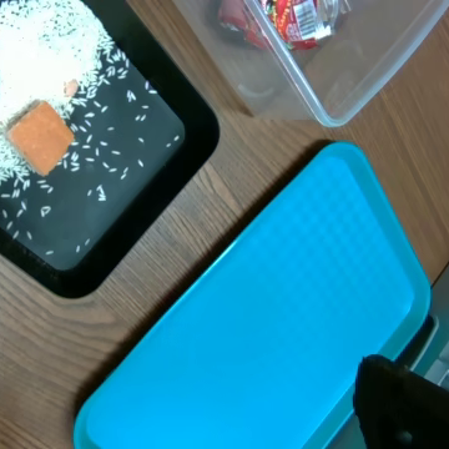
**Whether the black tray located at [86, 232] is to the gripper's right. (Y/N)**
N

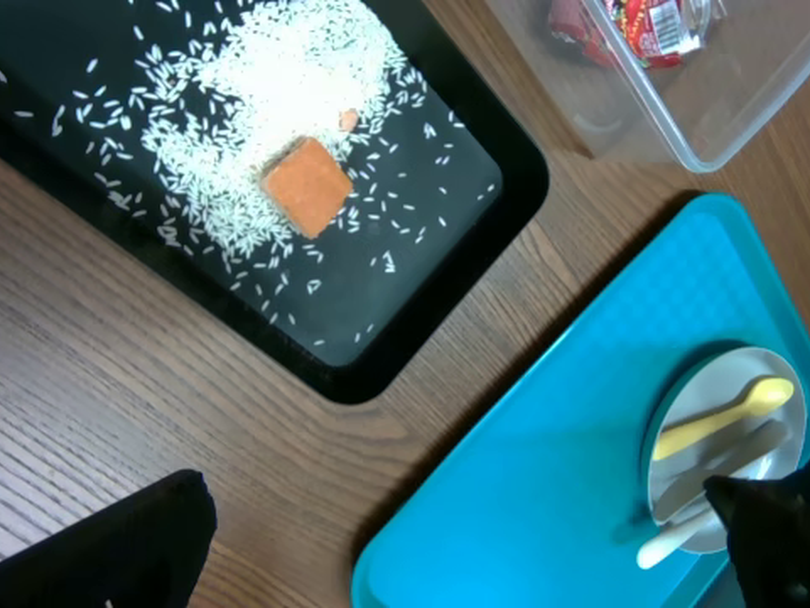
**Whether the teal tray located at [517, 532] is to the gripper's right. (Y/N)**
Y

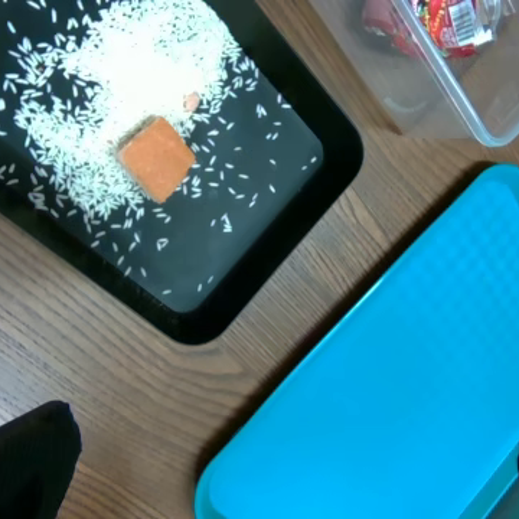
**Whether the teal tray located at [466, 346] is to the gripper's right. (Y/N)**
Y

